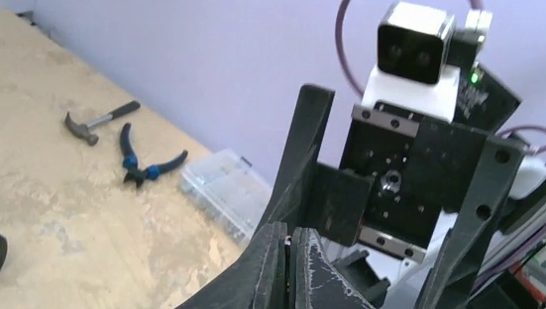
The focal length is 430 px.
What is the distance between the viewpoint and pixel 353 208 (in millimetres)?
263

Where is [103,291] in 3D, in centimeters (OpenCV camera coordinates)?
(-19.7, 16.1, 51.3)

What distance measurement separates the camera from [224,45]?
80.6 centimetres

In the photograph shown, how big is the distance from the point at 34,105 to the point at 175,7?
11.69 inches

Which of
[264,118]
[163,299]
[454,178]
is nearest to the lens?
[454,178]

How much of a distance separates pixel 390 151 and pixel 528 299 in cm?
81.4

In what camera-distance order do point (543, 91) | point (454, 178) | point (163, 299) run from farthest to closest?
point (543, 91)
point (163, 299)
point (454, 178)

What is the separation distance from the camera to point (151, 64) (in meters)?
0.876

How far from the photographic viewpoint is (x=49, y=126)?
0.681m

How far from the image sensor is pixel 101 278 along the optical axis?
525 mm

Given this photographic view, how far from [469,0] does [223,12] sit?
41.7cm

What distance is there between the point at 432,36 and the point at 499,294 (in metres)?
0.777

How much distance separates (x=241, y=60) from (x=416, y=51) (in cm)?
59.1

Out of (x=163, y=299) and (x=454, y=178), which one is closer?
(x=454, y=178)

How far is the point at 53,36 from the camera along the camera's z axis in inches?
36.82

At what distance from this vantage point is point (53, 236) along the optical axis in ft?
1.764

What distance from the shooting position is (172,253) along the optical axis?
60.9 cm

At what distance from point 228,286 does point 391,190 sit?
7.45 inches

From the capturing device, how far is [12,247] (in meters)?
0.501

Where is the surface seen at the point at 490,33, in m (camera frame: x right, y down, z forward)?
(0.343, -0.192, 0.645)

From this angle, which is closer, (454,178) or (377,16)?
(454,178)

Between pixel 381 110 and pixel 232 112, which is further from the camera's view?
pixel 232 112

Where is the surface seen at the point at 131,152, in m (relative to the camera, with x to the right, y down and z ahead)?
(-0.223, -0.003, 0.702)
